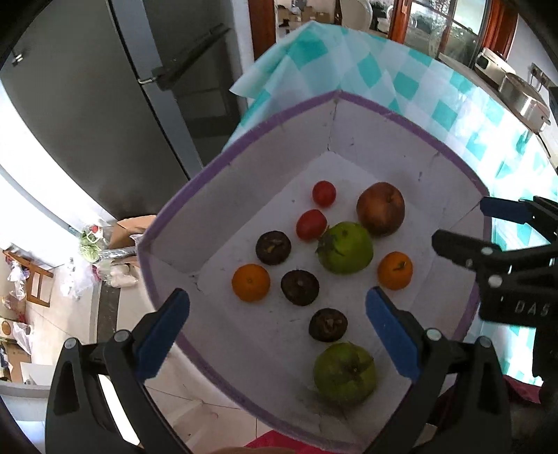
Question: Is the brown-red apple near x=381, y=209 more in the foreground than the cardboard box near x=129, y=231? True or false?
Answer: True

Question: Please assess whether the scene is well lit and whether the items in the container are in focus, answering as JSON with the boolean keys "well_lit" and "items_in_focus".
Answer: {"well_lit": true, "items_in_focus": true}

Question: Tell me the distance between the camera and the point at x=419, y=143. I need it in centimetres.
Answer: 21.6

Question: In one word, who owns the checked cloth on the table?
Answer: Unknown

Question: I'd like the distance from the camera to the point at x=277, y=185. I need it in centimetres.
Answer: 28.9

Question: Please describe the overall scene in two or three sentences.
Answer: A large, light-coloured container with a purple rim holds several round fruits or vegetables in red, orange, green and dark brown. It rests beside a table covered with a turquoise and white checked cloth, and black robotic gripper parts are visible in the foreground. A grey appliance-like cabinet with a dark handle stands at the upper left, and various household items are visible in the background.

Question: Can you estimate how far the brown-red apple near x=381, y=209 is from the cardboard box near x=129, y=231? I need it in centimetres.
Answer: 104.3

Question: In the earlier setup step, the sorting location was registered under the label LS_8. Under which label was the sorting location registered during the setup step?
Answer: The sorting location was registered under the label LS_8.

